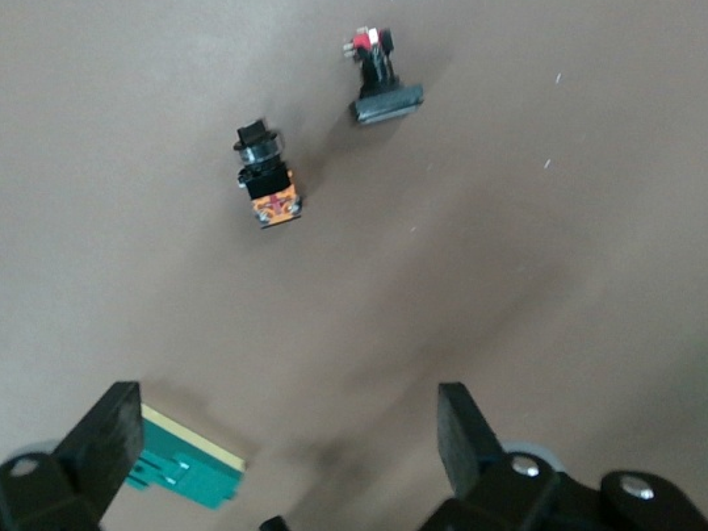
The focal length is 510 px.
The depth of the green switch at (187, 465) is 45 cm.
To touch the black flat-headed button at (377, 79), the robot must shift its gripper 6 cm right, 14 cm up and 22 cm forward.
With respect to the fingers, the green switch at (187, 465) is located on the left.
Seen from the wrist camera, the green switch at (187, 465) sits off the gripper axis vertically, at 19 cm down.
